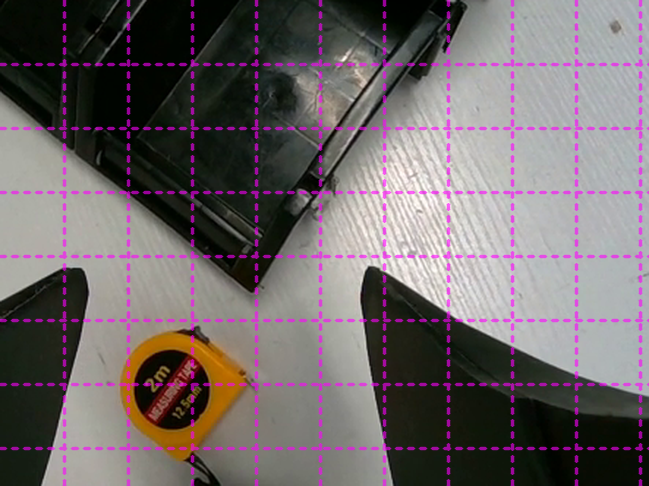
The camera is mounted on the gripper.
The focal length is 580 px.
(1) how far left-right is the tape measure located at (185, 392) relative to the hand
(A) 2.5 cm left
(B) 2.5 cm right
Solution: A
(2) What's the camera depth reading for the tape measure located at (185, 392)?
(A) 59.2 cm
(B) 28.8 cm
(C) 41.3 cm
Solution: B
